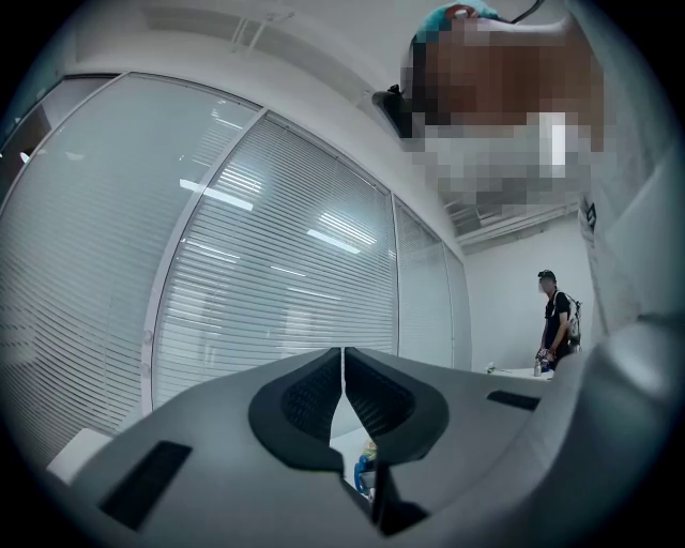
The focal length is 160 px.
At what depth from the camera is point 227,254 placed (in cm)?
47.1

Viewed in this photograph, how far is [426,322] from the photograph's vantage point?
114.9cm

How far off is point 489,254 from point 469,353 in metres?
1.76

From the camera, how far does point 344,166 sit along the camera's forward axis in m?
0.96

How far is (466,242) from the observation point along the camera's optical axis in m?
2.44

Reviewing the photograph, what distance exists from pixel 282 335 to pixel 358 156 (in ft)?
4.12

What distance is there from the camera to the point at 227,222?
483 millimetres

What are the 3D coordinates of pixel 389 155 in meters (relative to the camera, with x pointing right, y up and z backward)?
(0.479, 1.228, -1.446)

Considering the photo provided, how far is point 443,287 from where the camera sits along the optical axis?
1561mm

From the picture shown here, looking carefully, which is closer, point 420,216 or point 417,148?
point 420,216

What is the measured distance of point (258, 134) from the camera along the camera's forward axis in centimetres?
60.5

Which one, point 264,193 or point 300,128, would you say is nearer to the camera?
point 264,193

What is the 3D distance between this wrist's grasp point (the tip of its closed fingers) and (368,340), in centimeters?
72.5

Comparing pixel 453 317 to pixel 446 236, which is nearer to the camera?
pixel 453 317

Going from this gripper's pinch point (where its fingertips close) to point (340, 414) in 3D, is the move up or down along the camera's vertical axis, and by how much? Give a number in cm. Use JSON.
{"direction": "down", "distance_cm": 55.5}

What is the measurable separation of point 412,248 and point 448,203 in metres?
2.05

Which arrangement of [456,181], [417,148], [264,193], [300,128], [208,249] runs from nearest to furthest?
[208,249] → [264,193] → [300,128] → [417,148] → [456,181]

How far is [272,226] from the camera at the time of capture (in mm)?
590

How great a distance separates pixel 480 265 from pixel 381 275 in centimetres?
265.8

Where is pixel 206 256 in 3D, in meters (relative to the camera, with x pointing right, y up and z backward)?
(-0.438, 0.052, -0.424)

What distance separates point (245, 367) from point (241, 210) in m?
0.55

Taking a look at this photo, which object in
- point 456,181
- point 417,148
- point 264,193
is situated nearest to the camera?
point 264,193

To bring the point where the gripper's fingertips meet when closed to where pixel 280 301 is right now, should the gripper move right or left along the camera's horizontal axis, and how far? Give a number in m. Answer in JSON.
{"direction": "left", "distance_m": 0.233}

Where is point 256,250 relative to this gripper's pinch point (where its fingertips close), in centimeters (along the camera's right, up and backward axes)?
(-31.9, 13.1, -42.6)

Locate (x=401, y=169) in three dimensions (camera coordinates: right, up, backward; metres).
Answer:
(0.653, 1.151, -1.568)

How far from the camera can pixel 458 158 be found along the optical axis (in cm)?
168.8

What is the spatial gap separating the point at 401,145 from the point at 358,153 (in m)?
1.29
